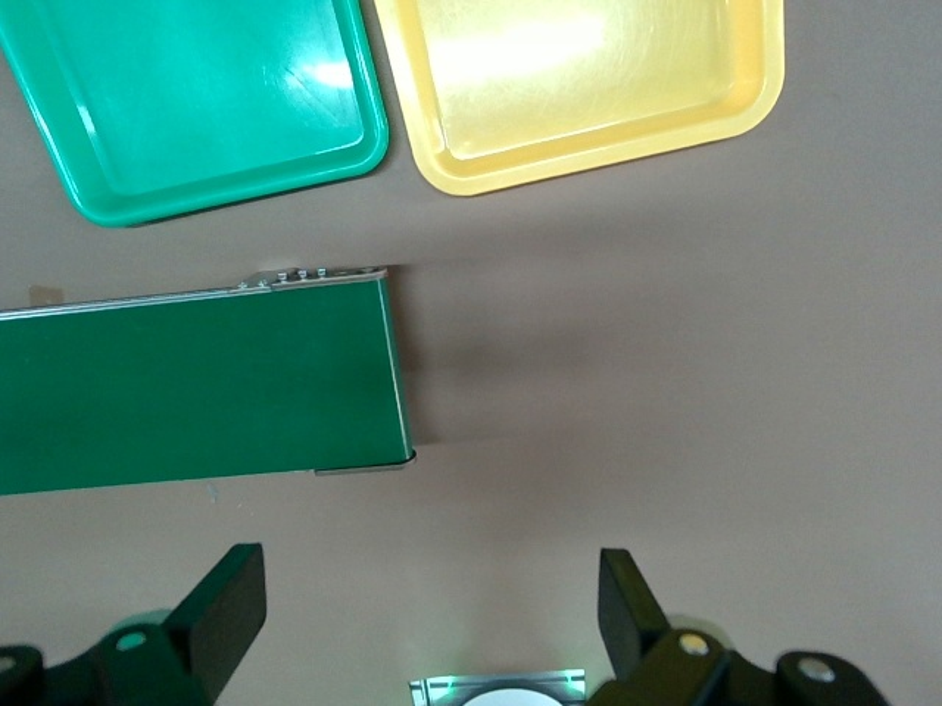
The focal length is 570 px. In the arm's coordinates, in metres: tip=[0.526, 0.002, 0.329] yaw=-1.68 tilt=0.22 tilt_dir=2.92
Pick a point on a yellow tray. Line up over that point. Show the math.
Yellow tray: at (521, 91)
Spot straight below the gripper: (466, 297)
Offset right in the picture ≈ 0.043 m
Offset up in the picture ≈ 0.158 m
Picture right, in the arm's axes = (cos(yaw), sin(yaw)) = (cos(-1.68), sin(-1.68)) = (-0.109, -0.994)
Picture up, in the arm's axes = (-sin(yaw), cos(yaw)) = (0.994, -0.109)
Move = offset right × picture right + offset up × picture up = 0.043 × (-0.109, -0.994) + 0.158 × (0.994, -0.109) = (0.152, -0.060) m
Goal = tip + move = (0.526, 0.002) + (0.152, -0.060) = (0.678, -0.058) m
Distance to move = √(0.152² + (-0.060)²) = 0.163 m
Already lined up (within 0.02 m)? 0.163 ≥ 0.02, so no
